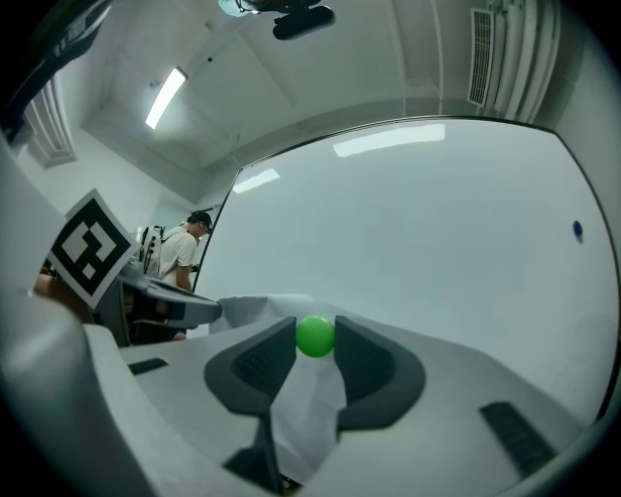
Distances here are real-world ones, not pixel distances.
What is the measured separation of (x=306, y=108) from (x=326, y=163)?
6.599 feet

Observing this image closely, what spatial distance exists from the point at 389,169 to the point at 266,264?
32.6 centimetres

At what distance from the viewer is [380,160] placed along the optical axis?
281 mm

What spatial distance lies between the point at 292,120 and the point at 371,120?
108.8cm

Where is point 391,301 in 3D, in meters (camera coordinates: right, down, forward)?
(0.113, 0.075, 0.192)

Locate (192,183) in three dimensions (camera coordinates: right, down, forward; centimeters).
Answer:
(-267.8, -142.6, 278.3)

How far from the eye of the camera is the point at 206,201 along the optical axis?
2911 mm

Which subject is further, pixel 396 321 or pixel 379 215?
pixel 379 215

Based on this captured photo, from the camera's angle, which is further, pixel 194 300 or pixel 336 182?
pixel 336 182

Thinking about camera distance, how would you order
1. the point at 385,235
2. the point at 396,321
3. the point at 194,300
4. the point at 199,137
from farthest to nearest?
the point at 199,137
the point at 385,235
the point at 396,321
the point at 194,300

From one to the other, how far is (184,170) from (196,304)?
398.5 cm

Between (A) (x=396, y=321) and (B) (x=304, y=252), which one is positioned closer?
(A) (x=396, y=321)

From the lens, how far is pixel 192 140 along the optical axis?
6.917 feet

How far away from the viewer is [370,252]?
230 millimetres

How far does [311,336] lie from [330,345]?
0.052 ft

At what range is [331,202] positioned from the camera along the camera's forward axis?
11.97 inches

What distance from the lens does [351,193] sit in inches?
11.34

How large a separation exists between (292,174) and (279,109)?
210.0 cm

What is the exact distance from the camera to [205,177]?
2.997 meters

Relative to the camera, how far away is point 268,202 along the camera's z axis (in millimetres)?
409

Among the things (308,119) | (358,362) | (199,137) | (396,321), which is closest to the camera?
(358,362)

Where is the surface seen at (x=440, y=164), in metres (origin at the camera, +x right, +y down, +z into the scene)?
(0.247, -0.159, 0.213)

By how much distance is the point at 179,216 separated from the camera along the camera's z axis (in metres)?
2.696
